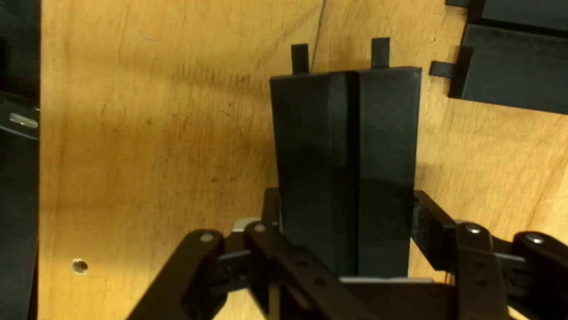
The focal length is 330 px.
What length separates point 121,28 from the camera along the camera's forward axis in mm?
170

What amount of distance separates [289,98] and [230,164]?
6.1cm

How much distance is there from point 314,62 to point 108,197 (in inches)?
5.52

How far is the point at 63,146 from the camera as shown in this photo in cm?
18.3

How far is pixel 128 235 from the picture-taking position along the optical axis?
0.195m

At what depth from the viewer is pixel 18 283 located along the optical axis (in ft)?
0.965

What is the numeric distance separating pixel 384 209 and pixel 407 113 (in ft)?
0.154

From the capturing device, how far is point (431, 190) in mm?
189

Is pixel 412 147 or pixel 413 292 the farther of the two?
pixel 412 147

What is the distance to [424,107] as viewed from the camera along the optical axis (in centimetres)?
17.9

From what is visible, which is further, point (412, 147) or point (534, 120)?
point (534, 120)

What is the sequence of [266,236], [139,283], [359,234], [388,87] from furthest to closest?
[139,283]
[359,234]
[388,87]
[266,236]

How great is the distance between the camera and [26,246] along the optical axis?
286mm

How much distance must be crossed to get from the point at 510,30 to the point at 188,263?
18.3 centimetres

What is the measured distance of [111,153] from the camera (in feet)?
0.604

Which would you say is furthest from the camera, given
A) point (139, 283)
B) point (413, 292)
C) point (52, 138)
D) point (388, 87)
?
point (139, 283)

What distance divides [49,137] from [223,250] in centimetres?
13.7

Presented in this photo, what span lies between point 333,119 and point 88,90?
13.4cm

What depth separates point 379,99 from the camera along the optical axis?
0.461 ft

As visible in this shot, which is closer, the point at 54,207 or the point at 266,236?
the point at 266,236

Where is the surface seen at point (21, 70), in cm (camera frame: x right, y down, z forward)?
(-20.8, -7.3, 25.7)

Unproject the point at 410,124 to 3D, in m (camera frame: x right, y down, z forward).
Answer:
(0.055, -0.017, 0.144)

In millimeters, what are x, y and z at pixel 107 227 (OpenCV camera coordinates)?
(-106, 39, 194)
